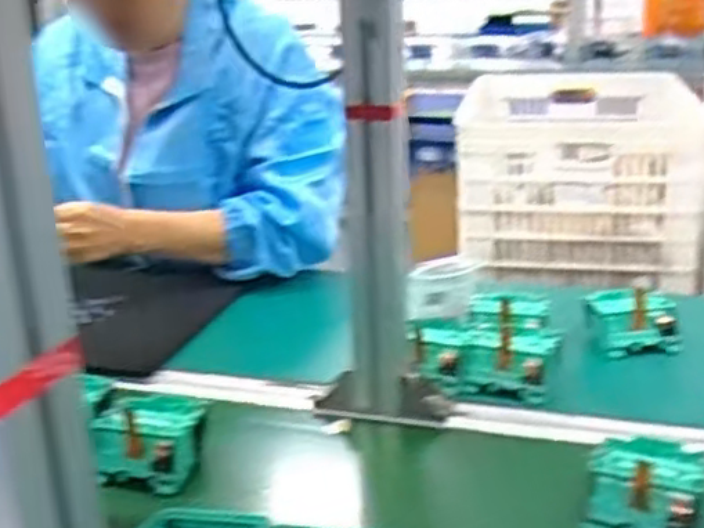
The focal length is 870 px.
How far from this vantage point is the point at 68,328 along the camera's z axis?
277 millimetres

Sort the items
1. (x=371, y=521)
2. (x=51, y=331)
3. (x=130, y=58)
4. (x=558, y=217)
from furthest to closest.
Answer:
1. (x=558, y=217)
2. (x=130, y=58)
3. (x=371, y=521)
4. (x=51, y=331)

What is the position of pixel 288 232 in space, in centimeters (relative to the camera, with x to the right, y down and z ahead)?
(-7.2, -3.5, 99.4)

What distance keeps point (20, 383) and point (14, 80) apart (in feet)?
0.287

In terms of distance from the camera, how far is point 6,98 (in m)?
0.243

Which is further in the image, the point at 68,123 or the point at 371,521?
the point at 68,123

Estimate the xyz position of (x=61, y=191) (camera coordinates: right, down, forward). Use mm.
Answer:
(-354, -89, 1064)

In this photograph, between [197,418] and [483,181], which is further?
[483,181]

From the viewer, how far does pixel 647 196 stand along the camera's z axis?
1.547 m

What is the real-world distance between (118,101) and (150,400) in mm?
468

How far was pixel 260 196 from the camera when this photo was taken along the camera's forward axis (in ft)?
3.233

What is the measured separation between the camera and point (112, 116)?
3.486ft

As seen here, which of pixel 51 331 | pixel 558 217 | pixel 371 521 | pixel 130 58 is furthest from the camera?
pixel 558 217

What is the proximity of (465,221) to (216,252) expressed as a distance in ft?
2.545

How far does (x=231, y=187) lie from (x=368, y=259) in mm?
383

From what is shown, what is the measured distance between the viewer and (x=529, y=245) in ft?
5.398

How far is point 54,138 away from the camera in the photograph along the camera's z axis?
1.068 metres

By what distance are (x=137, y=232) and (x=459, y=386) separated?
40.3 cm

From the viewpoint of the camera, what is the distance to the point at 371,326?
71.7 cm

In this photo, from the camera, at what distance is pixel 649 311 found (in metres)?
0.836

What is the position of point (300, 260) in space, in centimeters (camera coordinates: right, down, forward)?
(-5.9, -0.4, 101.4)

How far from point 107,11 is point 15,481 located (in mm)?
798

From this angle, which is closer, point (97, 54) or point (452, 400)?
point (452, 400)
